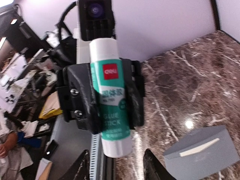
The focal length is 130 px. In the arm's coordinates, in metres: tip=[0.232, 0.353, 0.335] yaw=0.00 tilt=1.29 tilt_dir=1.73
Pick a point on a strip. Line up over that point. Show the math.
Strip: at (198, 147)
Going straight down, the gripper lands at: (170, 178)
Error right in the picture ~ 0.102 m
Error up in the picture ~ 0.070 m
Picture right, in the arm's axes = (cos(yaw), sin(yaw)) = (cos(0.00), sin(0.00)) = (1.000, 0.000)
Picture up, in the arm's axes = (-sin(yaw), cos(yaw)) = (0.000, 1.000)
Move = error right * picture right + error up * picture up = 0.102 * (1.000, 0.000) + 0.070 * (0.000, 1.000) = (0.102, 0.070) m
New position = tip + move = (0.232, 0.353) + (0.102, 0.070) = (0.334, 0.423) m
Distance to move = sqrt(0.102**2 + 0.070**2) = 0.124 m
Lined up to begin with (within 0.02 m)? 0.124 >= 0.02, so no
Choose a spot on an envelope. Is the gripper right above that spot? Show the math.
Envelope: at (204, 153)
Going straight down, the gripper lands at: (170, 178)
Error right in the picture ~ 0.113 m
Error up in the picture ~ 0.043 m
Picture right, in the arm's axes = (cos(yaw), sin(yaw)) = (cos(0.00), sin(0.00)) = (1.000, 0.000)
Picture up, in the arm's axes = (-sin(yaw), cos(yaw)) = (0.000, 1.000)
Move = error right * picture right + error up * picture up = 0.113 * (1.000, 0.000) + 0.043 * (0.000, 1.000) = (0.113, 0.043) m
New position = tip + move = (0.232, 0.353) + (0.113, 0.043) = (0.345, 0.396) m
Distance to move = sqrt(0.113**2 + 0.043**2) = 0.121 m
Lined up (within 0.02 m)? 0.121 >= 0.02, so no
